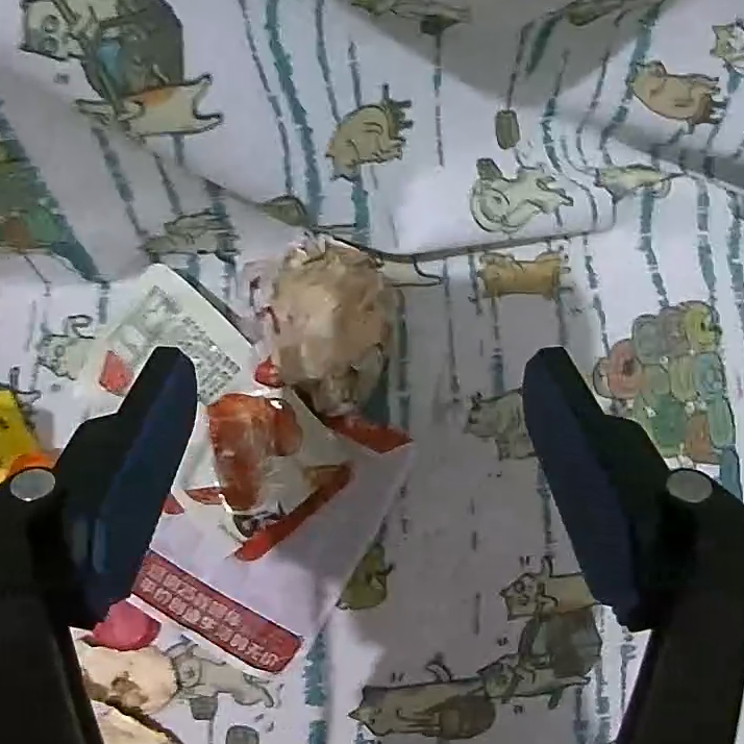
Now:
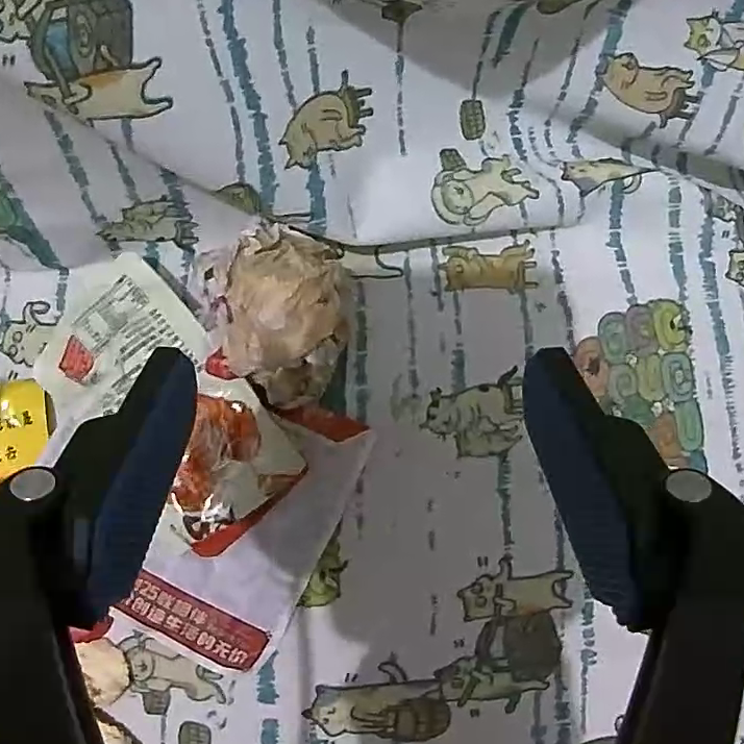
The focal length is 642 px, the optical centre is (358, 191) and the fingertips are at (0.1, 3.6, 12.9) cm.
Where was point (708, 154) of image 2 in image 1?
[733, 158]
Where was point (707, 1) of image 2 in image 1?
[731, 9]
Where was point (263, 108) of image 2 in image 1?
[308, 122]
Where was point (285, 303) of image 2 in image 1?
[331, 313]
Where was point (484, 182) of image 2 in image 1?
[519, 191]
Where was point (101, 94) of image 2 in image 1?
[154, 111]
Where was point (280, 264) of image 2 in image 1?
[326, 274]
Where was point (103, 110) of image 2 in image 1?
[156, 127]
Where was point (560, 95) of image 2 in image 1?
[591, 104]
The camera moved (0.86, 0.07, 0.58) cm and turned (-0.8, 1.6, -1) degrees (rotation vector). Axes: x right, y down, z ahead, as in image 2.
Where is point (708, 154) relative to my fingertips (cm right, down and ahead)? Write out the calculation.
Match in image 1: (733, 158)
Lens distortion: too large to triangulate
Depth by eye ≈ 25.7 cm
Right of the camera ≈ 15.7 cm
Down from the camera ≈ -1.6 cm
From the fingertips = (right, down, depth) − fingertips = (15.7, -1.6, 25.7) − (0.1, 3.6, 12.9) = (15.6, -5.2, 12.8) cm
Between the fingers? no
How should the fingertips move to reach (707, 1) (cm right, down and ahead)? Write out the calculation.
Match in image 1: (731, 9)
Lens distortion: too large to triangulate
Depth by eye ≈ 21.7 cm
Right of the camera ≈ 13.7 cm
Down from the camera ≈ -7.4 cm
From the fingertips = (right, down, depth) − fingertips = (13.7, -7.4, 21.7) − (0.1, 3.6, 12.9) = (13.6, -11.0, 8.8) cm
Between the fingers? no
